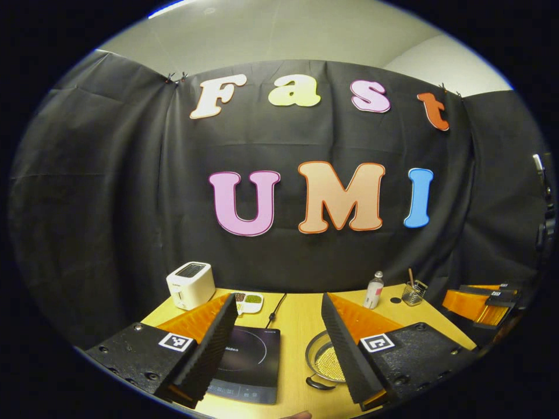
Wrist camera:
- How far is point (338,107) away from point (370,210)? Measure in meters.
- Approx. 0.481 meters.
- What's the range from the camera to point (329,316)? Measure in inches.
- Approx. 4.4 inches.
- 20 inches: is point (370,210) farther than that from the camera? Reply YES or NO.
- YES.
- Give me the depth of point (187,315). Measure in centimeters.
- Approx. 9.5 centimeters.
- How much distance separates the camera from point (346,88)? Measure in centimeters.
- Approx. 59.3 centimeters.
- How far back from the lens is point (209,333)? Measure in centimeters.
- Approx. 7.8 centimeters.
